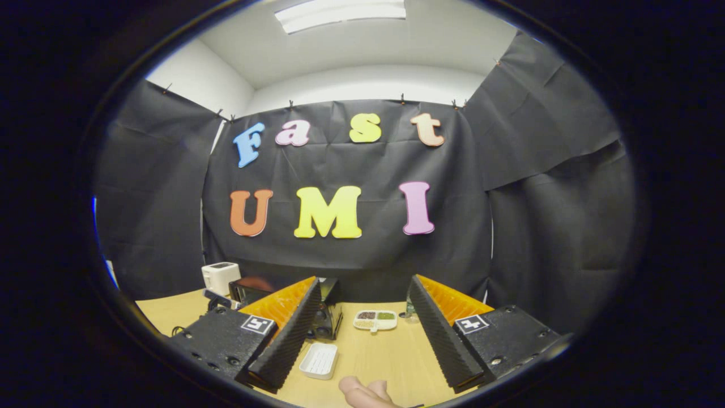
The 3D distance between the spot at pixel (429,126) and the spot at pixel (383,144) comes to 361 millimeters.
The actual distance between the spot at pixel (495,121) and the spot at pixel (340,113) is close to 1007 millimeters.
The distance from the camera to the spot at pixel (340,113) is 1092 millimeters.
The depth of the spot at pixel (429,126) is 1045 millimeters.
